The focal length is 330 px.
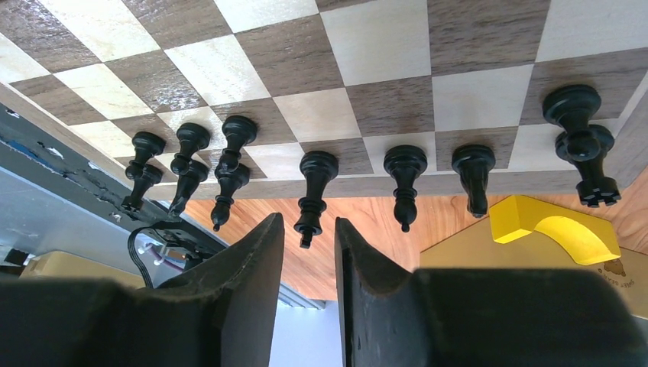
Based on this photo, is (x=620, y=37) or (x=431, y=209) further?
(x=431, y=209)

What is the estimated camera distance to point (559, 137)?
0.126m

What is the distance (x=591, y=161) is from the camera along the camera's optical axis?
11.6 centimetres

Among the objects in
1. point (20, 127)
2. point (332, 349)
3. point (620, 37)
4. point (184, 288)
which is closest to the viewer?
point (184, 288)

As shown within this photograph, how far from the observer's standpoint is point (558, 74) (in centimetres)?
10.3

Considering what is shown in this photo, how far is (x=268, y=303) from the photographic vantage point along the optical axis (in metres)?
0.112

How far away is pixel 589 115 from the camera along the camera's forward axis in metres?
0.105

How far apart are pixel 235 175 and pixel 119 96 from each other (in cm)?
6.6

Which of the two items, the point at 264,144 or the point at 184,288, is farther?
the point at 264,144

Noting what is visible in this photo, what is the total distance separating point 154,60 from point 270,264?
0.292 ft

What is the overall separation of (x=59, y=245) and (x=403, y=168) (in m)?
0.604

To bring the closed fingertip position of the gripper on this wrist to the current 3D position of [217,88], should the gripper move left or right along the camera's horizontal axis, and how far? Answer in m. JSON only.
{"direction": "left", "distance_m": 0.036}

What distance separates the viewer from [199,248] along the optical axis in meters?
0.406

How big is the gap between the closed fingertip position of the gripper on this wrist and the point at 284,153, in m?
0.038

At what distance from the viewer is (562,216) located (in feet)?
0.686

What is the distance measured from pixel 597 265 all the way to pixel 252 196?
0.815 feet

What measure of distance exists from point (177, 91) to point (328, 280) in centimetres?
37.8

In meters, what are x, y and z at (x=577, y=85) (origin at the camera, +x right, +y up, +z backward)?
(0.083, 0.031, -0.105)

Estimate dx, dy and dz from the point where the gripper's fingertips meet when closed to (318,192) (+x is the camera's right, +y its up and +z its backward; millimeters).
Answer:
(5, 13, -5)

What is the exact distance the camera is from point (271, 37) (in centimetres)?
10.8

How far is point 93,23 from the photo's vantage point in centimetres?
11.4

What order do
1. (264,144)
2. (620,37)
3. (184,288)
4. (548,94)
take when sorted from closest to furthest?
(184,288) < (620,37) < (548,94) < (264,144)

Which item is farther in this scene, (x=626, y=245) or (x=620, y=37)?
(x=626, y=245)

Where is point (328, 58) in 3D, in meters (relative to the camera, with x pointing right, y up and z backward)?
(0.003, 0.042, -0.112)

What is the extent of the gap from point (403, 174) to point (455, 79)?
0.156ft

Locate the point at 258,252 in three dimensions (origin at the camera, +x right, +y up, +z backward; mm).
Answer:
(-19, -22, -100)

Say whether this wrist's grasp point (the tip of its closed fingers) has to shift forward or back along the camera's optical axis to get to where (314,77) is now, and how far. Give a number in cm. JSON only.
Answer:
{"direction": "back", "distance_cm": 2.9}
